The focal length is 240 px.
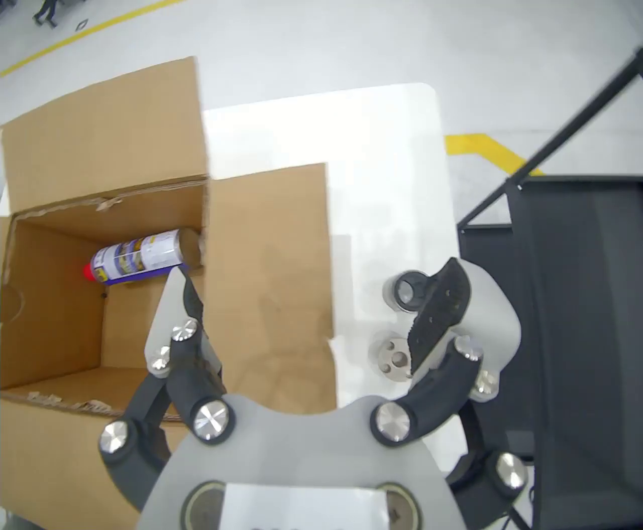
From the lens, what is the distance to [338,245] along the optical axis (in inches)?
14.83

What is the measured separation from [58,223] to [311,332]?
0.393 m

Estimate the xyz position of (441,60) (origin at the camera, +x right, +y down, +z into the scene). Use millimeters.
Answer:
(639, -965, 1117)

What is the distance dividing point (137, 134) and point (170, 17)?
2.137 m

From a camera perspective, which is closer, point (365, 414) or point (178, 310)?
point (365, 414)

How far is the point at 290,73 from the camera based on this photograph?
4.089ft

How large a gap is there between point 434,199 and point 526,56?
1.416 meters

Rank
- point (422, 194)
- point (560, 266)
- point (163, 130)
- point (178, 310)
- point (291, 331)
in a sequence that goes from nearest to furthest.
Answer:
point (178, 310)
point (291, 331)
point (163, 130)
point (422, 194)
point (560, 266)

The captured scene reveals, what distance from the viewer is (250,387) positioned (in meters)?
0.196

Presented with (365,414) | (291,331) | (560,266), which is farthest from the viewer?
(560,266)

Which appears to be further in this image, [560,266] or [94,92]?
[560,266]

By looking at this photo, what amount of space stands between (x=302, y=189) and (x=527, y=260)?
589 mm

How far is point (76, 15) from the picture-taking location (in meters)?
1.801

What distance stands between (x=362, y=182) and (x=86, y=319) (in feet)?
1.668

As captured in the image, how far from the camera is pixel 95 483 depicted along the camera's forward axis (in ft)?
0.637

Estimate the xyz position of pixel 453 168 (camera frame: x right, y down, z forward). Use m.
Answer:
(0.623, -0.382, 1.035)

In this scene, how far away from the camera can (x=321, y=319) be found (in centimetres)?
19.1

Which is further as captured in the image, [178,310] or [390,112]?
[390,112]

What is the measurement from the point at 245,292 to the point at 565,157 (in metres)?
1.447

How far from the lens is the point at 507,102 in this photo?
3.369 feet

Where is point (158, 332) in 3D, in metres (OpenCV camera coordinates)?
(-0.055, 0.027, 0.084)

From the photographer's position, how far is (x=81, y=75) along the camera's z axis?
1566 mm

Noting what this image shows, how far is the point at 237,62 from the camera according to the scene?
1325 millimetres
